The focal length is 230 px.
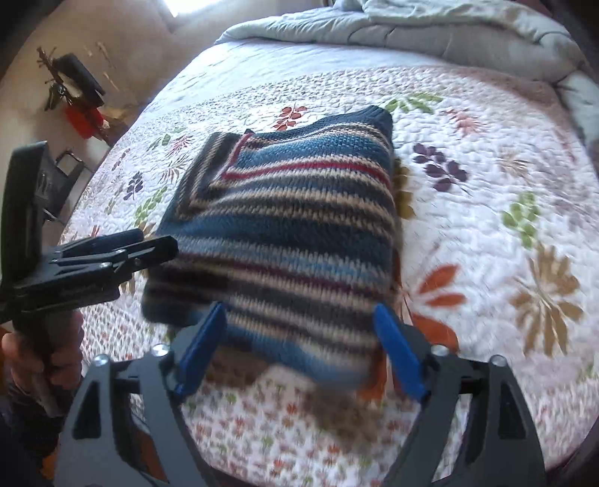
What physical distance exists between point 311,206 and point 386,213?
0.190 feet

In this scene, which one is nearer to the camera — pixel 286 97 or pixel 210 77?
pixel 286 97

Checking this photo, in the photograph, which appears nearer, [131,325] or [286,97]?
[131,325]

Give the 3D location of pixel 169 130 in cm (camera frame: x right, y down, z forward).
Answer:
(-37.4, -32.7, 51.4)

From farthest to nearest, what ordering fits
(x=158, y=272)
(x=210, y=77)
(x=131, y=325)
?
(x=210, y=77), (x=131, y=325), (x=158, y=272)

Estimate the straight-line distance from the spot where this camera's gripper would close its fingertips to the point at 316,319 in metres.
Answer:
0.038

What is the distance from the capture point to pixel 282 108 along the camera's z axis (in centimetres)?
40.0

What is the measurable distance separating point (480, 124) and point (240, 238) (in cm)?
40.9

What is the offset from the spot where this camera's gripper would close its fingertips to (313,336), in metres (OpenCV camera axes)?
(0.008, 0.031, 0.031)

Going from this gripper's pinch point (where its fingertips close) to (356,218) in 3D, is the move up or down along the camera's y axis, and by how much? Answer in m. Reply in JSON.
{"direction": "up", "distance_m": 0.056}

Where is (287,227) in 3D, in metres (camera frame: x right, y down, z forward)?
(-0.011, -0.014, 0.183)

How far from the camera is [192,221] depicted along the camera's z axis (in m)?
0.222

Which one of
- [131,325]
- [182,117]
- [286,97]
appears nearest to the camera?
[131,325]

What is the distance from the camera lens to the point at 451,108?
0.289m

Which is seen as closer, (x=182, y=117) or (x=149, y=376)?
(x=149, y=376)

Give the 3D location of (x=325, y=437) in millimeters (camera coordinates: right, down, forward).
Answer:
(23, 181, 160)

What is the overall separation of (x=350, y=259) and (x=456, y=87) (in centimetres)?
47.1

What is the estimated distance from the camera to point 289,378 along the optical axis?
19.7 cm

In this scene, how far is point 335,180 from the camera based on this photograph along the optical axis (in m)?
0.174

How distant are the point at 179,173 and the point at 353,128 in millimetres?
329

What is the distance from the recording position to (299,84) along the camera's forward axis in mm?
447

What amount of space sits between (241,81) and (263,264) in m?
0.650

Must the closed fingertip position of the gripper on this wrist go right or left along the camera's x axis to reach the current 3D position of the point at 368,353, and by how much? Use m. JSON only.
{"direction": "right", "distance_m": 0.048}

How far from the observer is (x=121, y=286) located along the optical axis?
29.8cm

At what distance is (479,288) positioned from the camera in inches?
6.70

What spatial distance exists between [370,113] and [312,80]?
0.342 metres

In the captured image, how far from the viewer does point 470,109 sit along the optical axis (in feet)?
0.906
